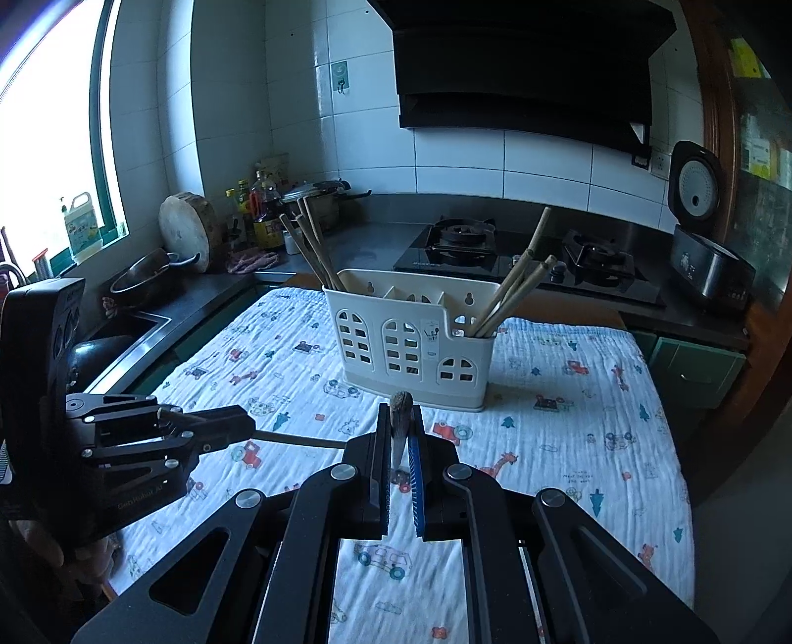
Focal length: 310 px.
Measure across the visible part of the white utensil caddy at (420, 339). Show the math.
Real size ≈ 18.1 cm
Opposite edges: (335, 329), (492, 348)
Size in pixels = √((492 − 335)² + (348 − 329)²) = 158 px
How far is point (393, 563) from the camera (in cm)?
21.2
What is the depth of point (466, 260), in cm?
78.8
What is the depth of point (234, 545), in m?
0.049
